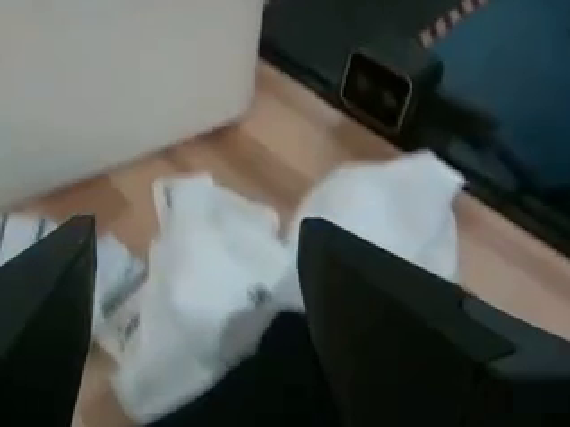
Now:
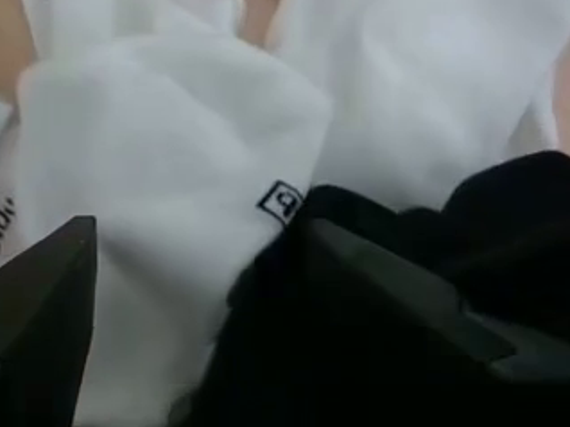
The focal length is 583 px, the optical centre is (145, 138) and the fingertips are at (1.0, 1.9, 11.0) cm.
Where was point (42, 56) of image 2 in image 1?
[163, 238]
